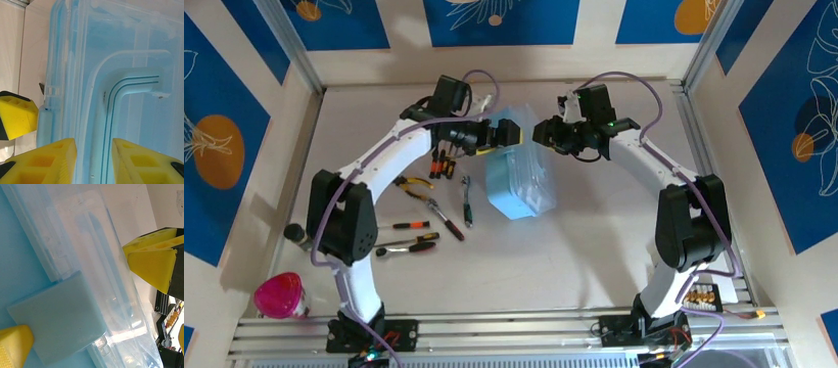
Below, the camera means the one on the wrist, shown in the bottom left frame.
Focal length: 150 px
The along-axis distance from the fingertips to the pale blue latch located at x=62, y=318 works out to 0.9 centimeters.
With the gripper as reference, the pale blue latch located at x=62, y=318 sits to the left.
